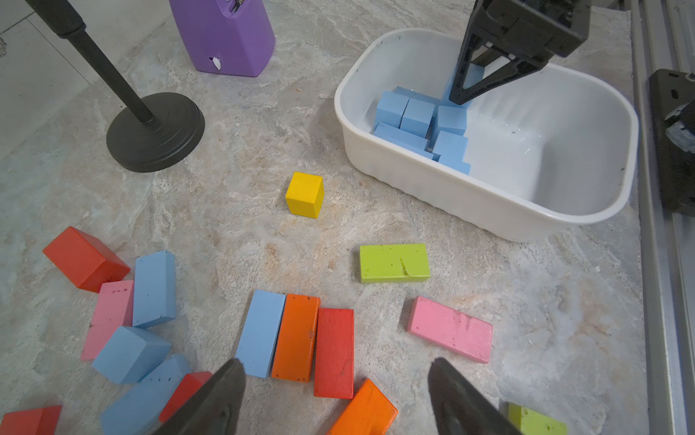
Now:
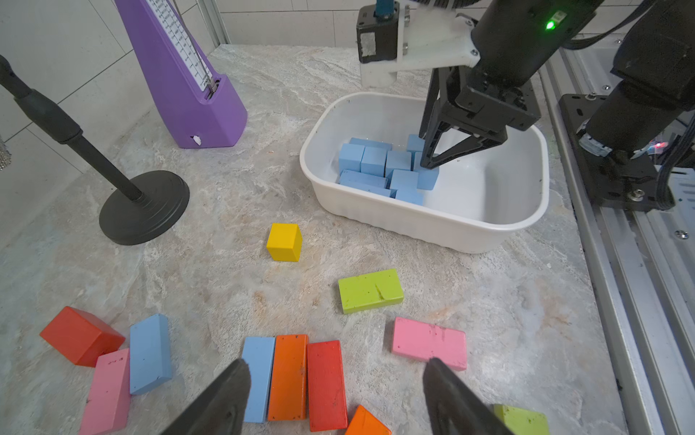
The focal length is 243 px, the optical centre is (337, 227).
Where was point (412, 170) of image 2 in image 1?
[459, 134]
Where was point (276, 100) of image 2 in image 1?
[309, 29]
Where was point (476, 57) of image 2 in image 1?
out of view
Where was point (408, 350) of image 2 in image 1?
[427, 333]
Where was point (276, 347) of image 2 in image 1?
[286, 305]
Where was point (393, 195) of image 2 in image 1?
[436, 159]
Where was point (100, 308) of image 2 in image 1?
[105, 234]
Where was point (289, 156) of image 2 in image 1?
[318, 98]
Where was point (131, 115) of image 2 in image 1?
[144, 24]
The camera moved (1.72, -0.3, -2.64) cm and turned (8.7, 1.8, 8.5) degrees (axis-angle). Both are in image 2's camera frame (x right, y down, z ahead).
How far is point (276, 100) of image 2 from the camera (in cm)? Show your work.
In image 1: (309, 29)
Lens distortion: small, but non-square pixels can throw off triangulation
Depth ~ 44.8 cm
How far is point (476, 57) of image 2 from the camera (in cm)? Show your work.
In image 1: out of view, so can't triangulate
Depth ~ 18.4 cm
